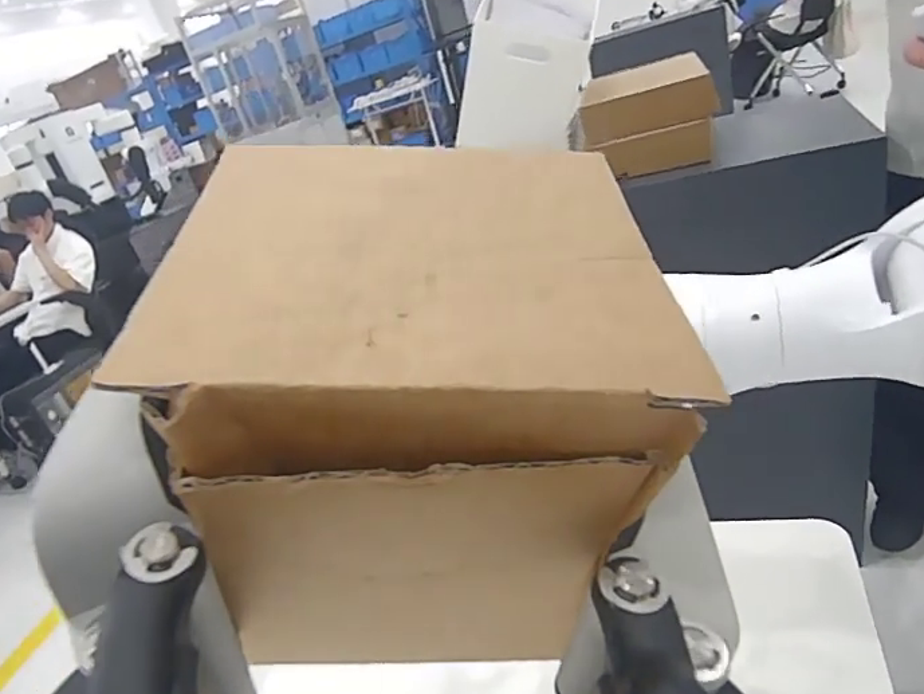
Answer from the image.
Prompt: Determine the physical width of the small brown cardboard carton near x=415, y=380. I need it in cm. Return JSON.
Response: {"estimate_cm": 7.6}

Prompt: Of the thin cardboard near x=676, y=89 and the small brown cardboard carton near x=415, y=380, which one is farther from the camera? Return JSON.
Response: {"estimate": "thin cardboard"}

